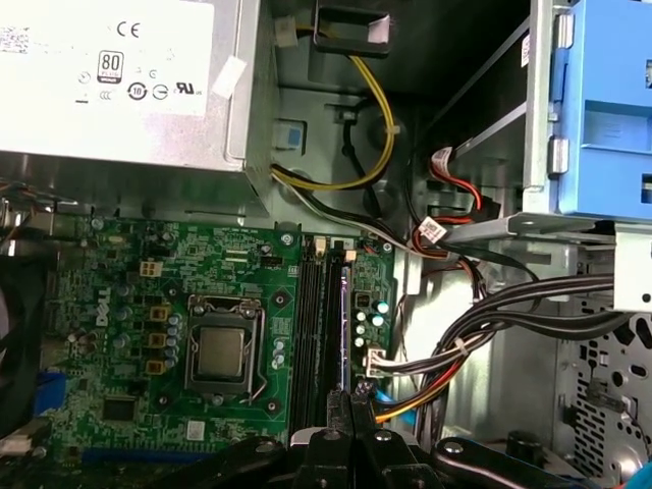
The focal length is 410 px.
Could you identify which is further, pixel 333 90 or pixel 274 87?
pixel 333 90

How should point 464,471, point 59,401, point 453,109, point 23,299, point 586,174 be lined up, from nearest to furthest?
point 464,471
point 586,174
point 23,299
point 453,109
point 59,401

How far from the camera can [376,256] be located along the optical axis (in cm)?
29.5

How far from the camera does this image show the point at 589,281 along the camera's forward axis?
0.672ft

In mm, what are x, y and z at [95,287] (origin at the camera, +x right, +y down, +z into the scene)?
(-160, 26, 280)

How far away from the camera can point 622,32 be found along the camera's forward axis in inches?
5.86

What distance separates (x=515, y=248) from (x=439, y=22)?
0.469 ft

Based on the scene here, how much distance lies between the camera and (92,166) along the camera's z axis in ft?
0.517

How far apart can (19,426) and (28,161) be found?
5.86 inches

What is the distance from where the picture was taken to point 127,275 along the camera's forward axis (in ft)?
0.908

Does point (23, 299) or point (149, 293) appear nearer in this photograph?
point (23, 299)

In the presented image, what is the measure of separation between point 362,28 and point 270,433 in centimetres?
25.6

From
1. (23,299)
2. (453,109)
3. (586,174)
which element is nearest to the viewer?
(586,174)

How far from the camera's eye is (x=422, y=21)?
193 mm

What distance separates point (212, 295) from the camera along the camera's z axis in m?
0.284

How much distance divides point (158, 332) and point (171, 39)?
7.73 inches

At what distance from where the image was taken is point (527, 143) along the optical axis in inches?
6.02

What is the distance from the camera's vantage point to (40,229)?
248 mm

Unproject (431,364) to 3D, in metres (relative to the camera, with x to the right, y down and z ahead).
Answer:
(0.064, 0.069, 0.243)

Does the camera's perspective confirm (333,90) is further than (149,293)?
Yes

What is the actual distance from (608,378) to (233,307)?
0.876 ft

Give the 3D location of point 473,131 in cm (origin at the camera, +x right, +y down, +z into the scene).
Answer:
(8.0, -6.4, 21.8)

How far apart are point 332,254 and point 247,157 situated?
14.5cm
